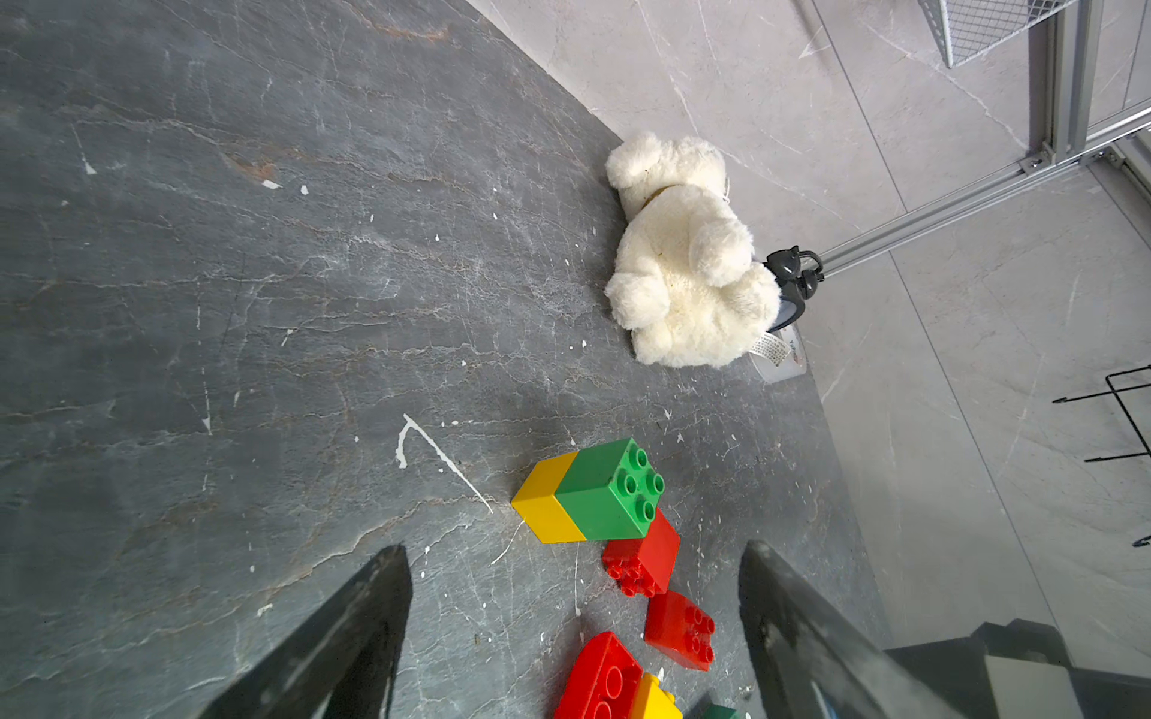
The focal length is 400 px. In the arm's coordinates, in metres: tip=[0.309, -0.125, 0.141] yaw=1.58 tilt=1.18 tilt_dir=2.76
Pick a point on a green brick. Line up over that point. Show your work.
Green brick: at (609, 490)
Where the gripper would land: (376, 590)
Gap right in the image ≈ 0.069 m
Gap up in the image ≈ 0.037 m
Image right, in the arm's axes = (cos(yaw), sin(yaw)) = (cos(1.58), sin(1.58)) = (-0.009, 1.000)
Image up, in the arm's axes = (-sin(yaw), cos(yaw)) = (-1.000, -0.009)
Move = gap right · image right + gap up · image up = 0.069 · (-0.009, 1.000) + 0.037 · (-1.000, -0.009) = (-0.038, 0.069) m
New position = tip + move = (0.309, -0.125) + (-0.038, 0.069) = (0.271, -0.056) m
Length of the move = √((-0.038)² + 0.069²) = 0.079 m
Lined up to begin with (within 0.02 m)? 0.079 ≥ 0.02, so no
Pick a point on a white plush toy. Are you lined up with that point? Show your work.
White plush toy: at (693, 295)
Where the gripper would land: (376, 590)
Gap right in the image ≈ 0.191 m
Gap up in the image ≈ 0.211 m
Image right, in the arm's axes = (cos(yaw), sin(yaw)) = (cos(1.58), sin(1.58)) = (-0.009, 1.000)
Image up, in the arm's axes = (-sin(yaw), cos(yaw)) = (-1.000, -0.009)
Move = gap right · image right + gap up · image up = 0.191 · (-0.009, 1.000) + 0.211 · (-1.000, -0.009) = (-0.213, 0.189) m
New position = tip + move = (0.309, -0.125) + (-0.213, 0.189) = (0.096, 0.064) m
Length of the move = √((-0.213)² + 0.189²) = 0.285 m
Lined up (within 0.02 m)? 0.285 ≥ 0.02, so no
